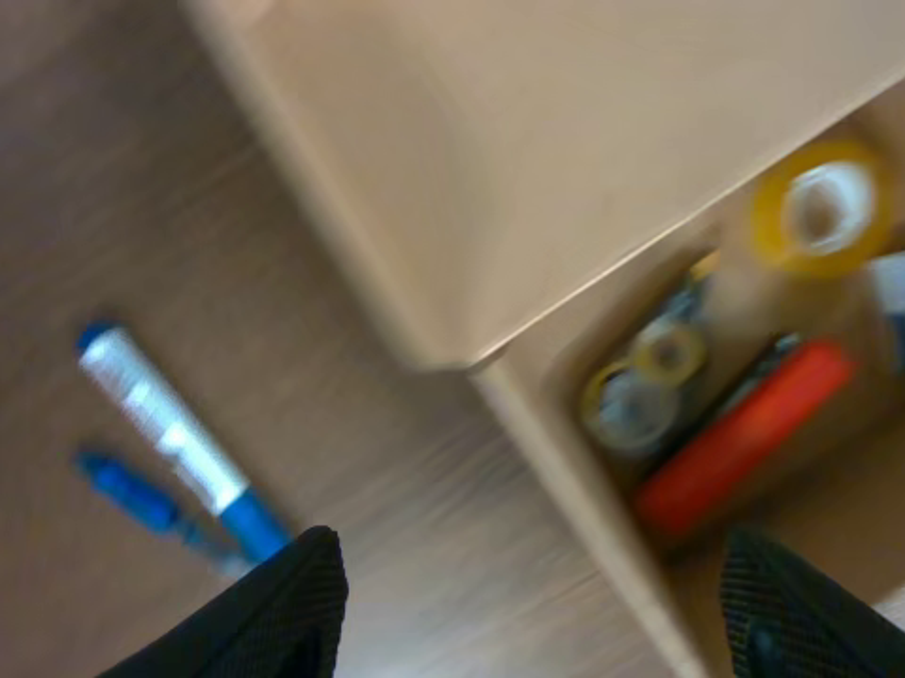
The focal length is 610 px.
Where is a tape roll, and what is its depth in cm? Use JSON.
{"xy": [822, 196], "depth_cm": 25.5}
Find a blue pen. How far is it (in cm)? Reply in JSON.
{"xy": [121, 486], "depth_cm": 28.1}
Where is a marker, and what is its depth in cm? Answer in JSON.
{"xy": [114, 360], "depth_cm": 27.0}
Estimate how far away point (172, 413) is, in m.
0.275
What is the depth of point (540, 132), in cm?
18.1
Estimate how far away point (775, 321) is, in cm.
27.5
